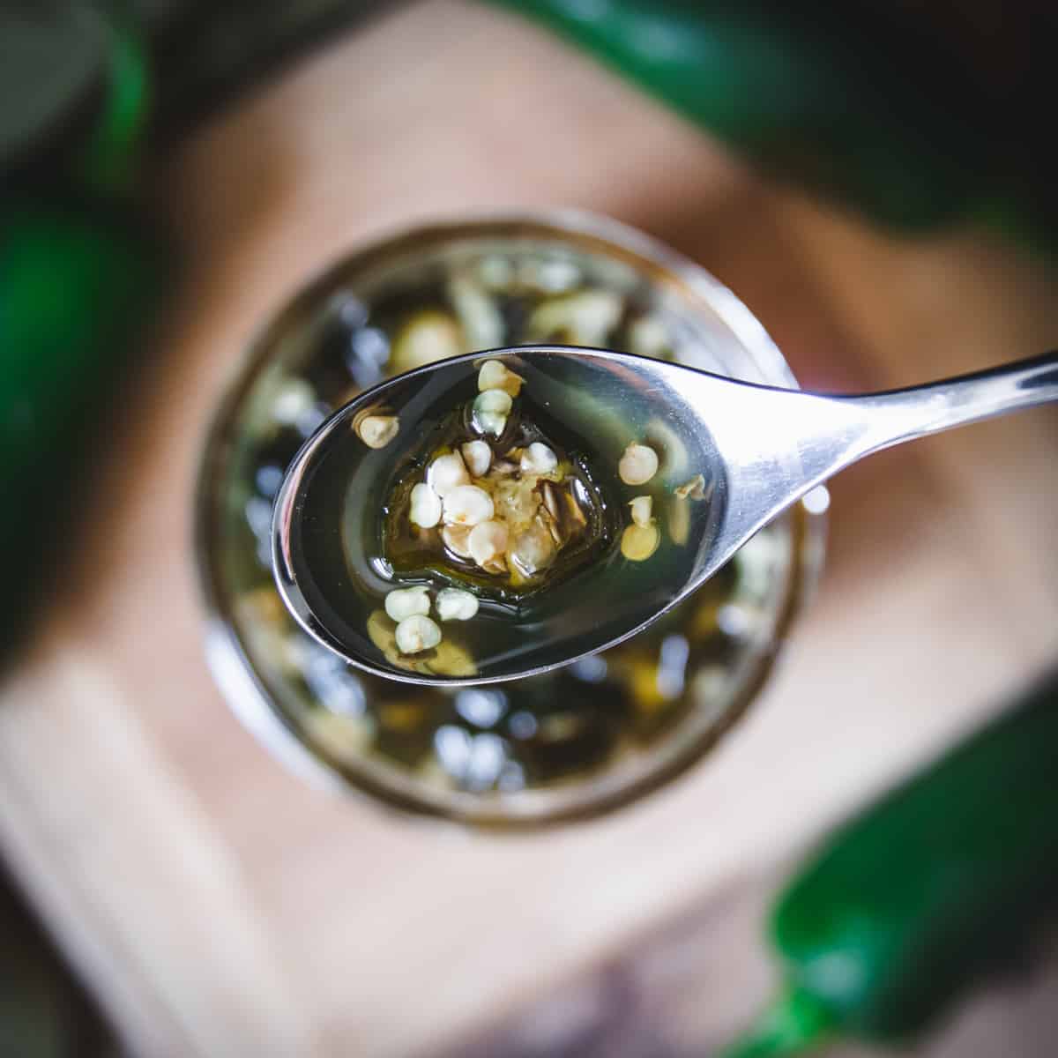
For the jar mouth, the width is 6.9 centimeters.
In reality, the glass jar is 7.2 centimeters wide.
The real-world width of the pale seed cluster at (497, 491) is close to 2.0 centimeters.
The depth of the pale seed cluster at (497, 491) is 14.3 centimeters.
